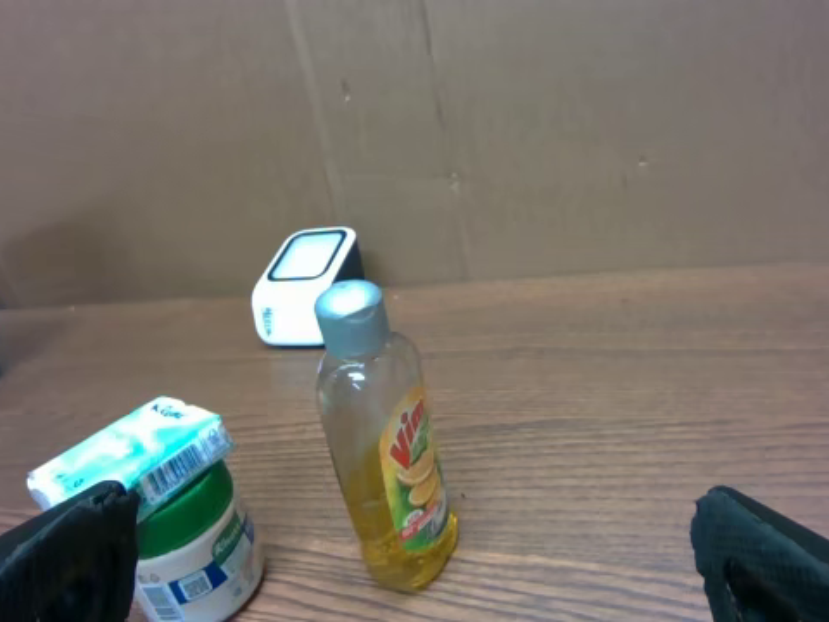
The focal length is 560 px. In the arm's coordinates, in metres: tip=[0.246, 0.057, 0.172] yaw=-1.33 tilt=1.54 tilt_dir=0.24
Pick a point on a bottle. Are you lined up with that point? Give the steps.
Bottle: at (373, 412)
Where the gripper would land if lowered vertically: below the image
Gap right in the image ≈ -0.039 m
Gap up in the image ≈ 0.138 m
Image right, in the arm's axes = (cos(yaw), sin(yaw)) = (cos(-1.33), sin(-1.33)) = (0.238, -0.971)
Image up, in the arm's axes = (-sin(yaw), cos(yaw)) = (0.971, 0.238)
Move = gap right * image right + gap up * image up = -0.039 * (0.238, -0.971) + 0.138 * (0.971, 0.238) = (0.125, 0.071) m
New position = tip + move = (0.246, 0.057) + (0.125, 0.071) = (0.371, 0.128) m
Distance to move = sqrt(0.125^2 + 0.071^2) = 0.144 m
Lined up (within 0.02 m)? 0.144 >= 0.02, so no
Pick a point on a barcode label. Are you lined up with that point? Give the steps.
Barcode label: at (163, 598)
Where the gripper would land if lowered vertically: below the image
Gap right in the image ≈ -0.161 m
Gap up in the image ≈ 0.115 m
Image right, in the arm's axes = (cos(yaw), sin(yaw)) = (cos(-1.33), sin(-1.33)) = (0.238, -0.971)
Image up, in the arm's axes = (-sin(yaw), cos(yaw)) = (0.971, 0.238)
Move = gap right * image right + gap up * image up = -0.161 * (0.238, -0.971) + 0.115 * (0.971, 0.238) = (0.073, 0.184) m
New position = tip + move = (0.246, 0.057) + (0.073, 0.184) = (0.319, 0.241) m
Distance to move = sqrt(0.073^2 + 0.184^2) = 0.198 m
Lined up (within 0.02 m)? 0.198 >= 0.02, so no
